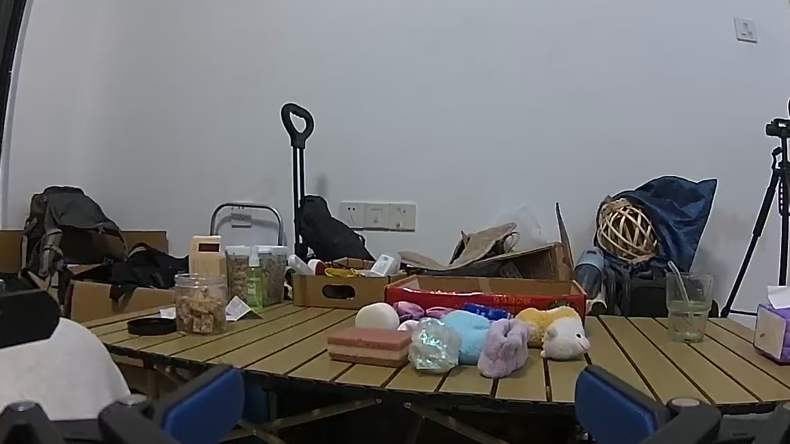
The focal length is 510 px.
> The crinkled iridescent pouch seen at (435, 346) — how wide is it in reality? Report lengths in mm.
About 58 mm, judging by the image.
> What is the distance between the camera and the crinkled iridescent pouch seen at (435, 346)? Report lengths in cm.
Somewhere near 58.5 cm.
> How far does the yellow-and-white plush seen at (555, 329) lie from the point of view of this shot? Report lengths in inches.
The yellow-and-white plush seen at (555, 329) sits about 25.5 in away.
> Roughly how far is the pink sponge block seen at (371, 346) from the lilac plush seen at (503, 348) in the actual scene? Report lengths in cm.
They're about 16.4 cm apart.
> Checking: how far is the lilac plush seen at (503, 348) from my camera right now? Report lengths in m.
Maybe 0.569 m.
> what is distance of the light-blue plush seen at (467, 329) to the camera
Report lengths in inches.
It's 25.7 in away.
